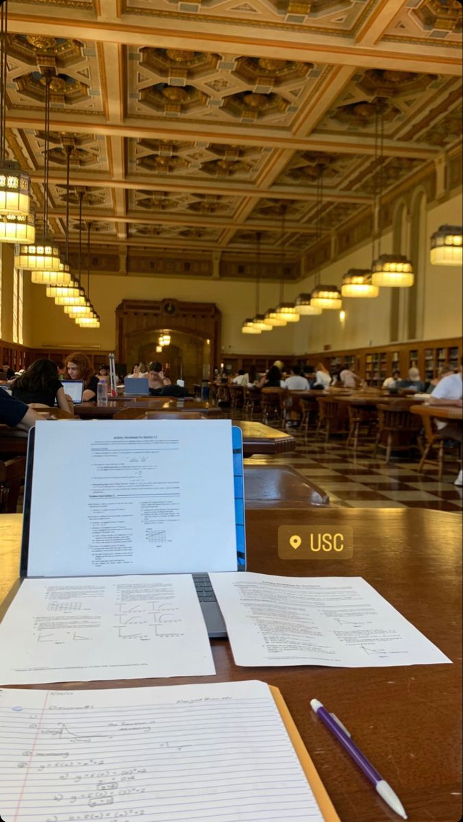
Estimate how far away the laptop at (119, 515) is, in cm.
77.9
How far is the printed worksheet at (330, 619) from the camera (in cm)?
65.7
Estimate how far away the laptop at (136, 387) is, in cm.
542.2
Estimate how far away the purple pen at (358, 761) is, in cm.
42.9
